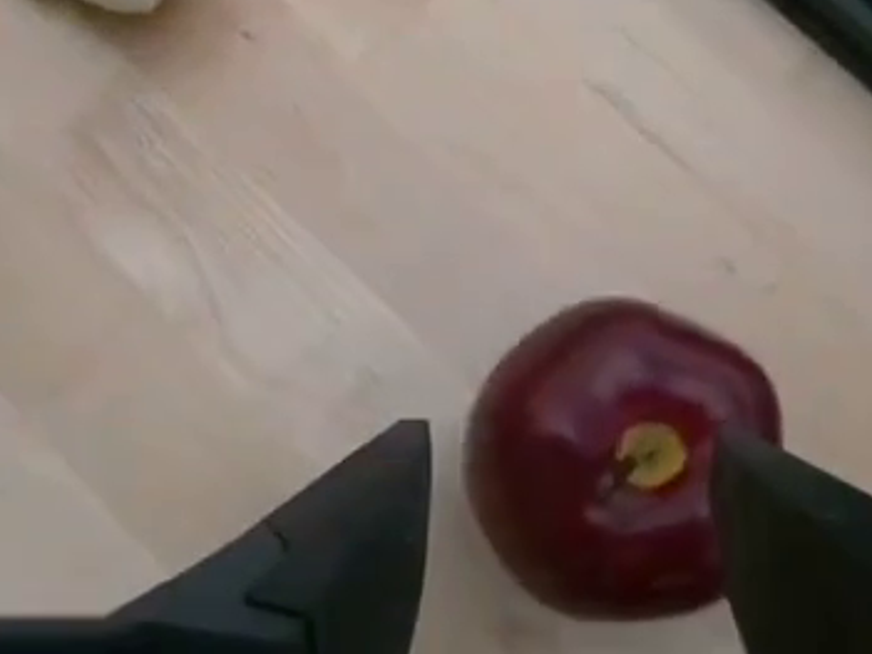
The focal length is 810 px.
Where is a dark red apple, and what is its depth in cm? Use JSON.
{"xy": [612, 396], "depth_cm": 16.2}
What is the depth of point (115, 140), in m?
0.245
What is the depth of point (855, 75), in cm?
26.0
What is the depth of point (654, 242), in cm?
24.6
